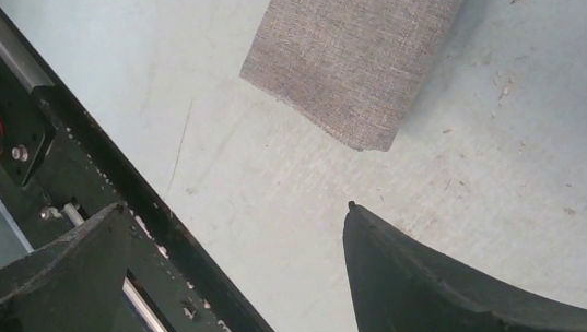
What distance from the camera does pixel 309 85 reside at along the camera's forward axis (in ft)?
0.760

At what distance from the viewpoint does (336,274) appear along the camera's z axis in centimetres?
27.0

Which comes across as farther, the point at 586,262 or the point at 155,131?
the point at 155,131

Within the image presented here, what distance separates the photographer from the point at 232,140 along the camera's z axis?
28.7 centimetres

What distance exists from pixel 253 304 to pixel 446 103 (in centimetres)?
16.8

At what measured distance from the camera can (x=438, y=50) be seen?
0.749ft

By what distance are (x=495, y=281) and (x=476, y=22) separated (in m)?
0.158

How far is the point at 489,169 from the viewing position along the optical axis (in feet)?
0.747

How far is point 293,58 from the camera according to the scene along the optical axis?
0.781 feet

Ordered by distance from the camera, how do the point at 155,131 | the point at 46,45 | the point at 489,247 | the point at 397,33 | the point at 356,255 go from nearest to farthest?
the point at 356,255, the point at 397,33, the point at 489,247, the point at 155,131, the point at 46,45

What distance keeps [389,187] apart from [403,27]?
0.082m

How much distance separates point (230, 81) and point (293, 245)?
10.5 cm

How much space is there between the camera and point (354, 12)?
22.5 cm

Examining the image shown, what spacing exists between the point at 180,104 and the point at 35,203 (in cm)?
18.2

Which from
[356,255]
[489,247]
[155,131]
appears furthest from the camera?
[155,131]

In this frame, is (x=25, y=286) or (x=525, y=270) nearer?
(x=25, y=286)

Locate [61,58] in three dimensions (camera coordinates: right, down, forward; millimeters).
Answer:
(-179, -83, 345)

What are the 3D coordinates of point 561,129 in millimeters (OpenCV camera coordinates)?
(113, -16, 213)

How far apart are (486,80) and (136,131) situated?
0.221m

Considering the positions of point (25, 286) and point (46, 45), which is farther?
point (46, 45)

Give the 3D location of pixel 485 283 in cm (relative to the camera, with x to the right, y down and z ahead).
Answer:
(3.5, 2.2, 9.1)

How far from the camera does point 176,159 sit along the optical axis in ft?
1.015

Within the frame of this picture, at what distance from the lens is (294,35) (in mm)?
238
